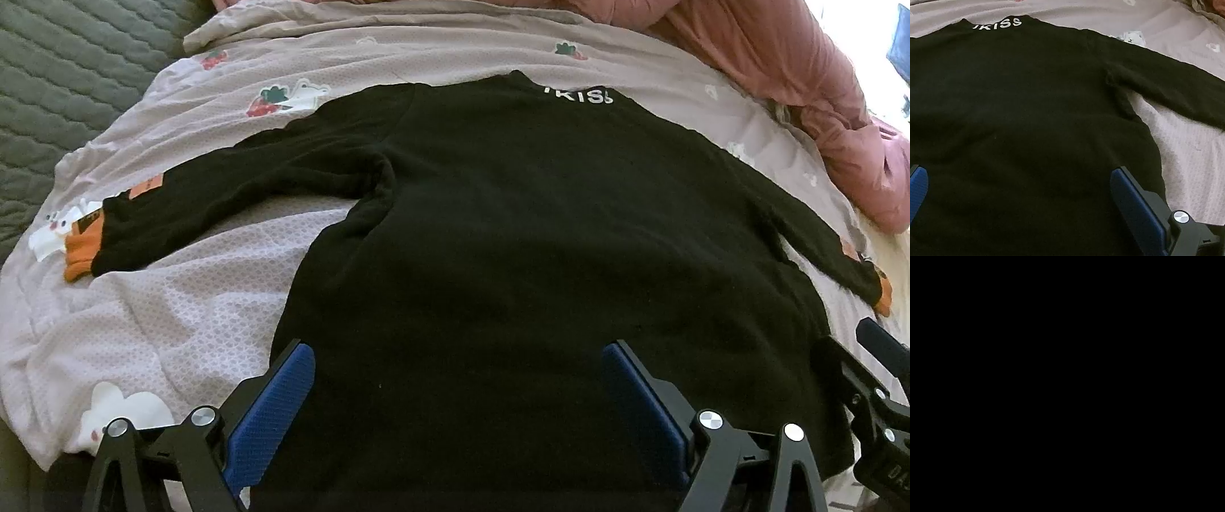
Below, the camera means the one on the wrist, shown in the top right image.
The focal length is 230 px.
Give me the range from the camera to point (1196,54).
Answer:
37.0 cm or so.
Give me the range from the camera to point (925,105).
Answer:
22.5 cm or so.
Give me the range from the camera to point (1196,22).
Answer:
47.1 cm or so.
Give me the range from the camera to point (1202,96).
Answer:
28.1 cm or so.
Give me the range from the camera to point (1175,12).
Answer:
48.5 cm or so.
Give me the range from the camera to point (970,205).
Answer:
15.8 cm or so.
